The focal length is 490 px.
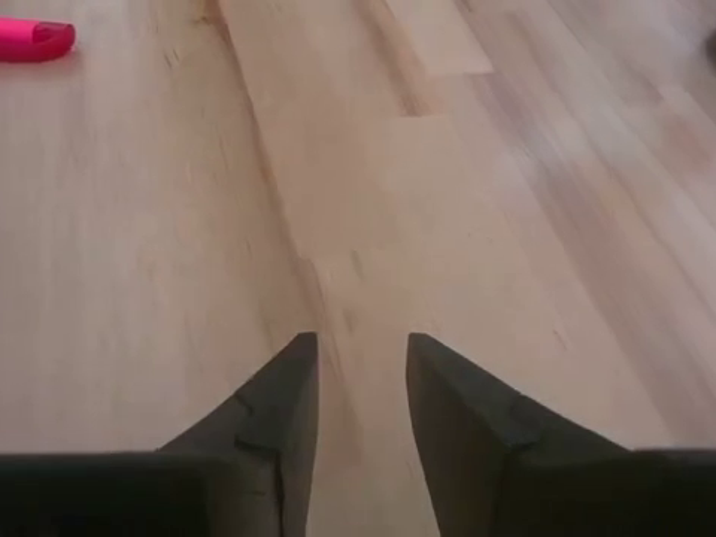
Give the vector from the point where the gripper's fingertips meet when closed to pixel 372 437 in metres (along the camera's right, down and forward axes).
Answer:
(0.002, 0.034, 0.041)

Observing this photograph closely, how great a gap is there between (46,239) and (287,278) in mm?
82

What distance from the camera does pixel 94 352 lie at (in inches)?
5.56

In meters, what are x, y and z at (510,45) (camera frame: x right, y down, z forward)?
(0.085, -0.125, 0.276)

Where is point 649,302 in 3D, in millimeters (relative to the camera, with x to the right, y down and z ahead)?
(119, 14, 207)

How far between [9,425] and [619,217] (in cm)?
24.8

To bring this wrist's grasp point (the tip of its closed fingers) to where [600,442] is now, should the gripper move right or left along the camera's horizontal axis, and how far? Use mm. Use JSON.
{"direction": "right", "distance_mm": 29}

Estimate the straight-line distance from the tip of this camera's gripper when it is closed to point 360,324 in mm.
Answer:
59

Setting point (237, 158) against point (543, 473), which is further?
point (237, 158)

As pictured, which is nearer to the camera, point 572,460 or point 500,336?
point 572,460

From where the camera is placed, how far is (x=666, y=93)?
289mm

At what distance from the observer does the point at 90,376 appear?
0.14 metres

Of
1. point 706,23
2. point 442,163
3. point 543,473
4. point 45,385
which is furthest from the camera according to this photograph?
point 706,23

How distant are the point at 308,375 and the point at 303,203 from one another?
0.12 meters

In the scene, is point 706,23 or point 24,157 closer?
point 24,157

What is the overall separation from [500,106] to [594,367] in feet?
0.44

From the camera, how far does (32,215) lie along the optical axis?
15.7 cm

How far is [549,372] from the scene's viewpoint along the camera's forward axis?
178 millimetres

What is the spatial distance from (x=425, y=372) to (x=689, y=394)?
152 millimetres

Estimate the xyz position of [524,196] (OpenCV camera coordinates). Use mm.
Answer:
(73, -32, 220)

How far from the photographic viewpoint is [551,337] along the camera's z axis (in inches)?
7.32

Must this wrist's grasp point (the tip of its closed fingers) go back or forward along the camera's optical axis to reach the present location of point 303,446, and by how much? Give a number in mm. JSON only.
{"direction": "back", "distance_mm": 35}

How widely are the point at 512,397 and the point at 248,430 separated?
0.04 m

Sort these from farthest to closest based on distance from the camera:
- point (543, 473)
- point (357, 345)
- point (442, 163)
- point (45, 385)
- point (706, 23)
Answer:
point (706, 23)
point (442, 163)
point (357, 345)
point (45, 385)
point (543, 473)

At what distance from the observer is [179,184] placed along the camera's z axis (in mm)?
178

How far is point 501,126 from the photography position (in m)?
0.24

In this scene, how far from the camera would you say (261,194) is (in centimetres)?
18.5
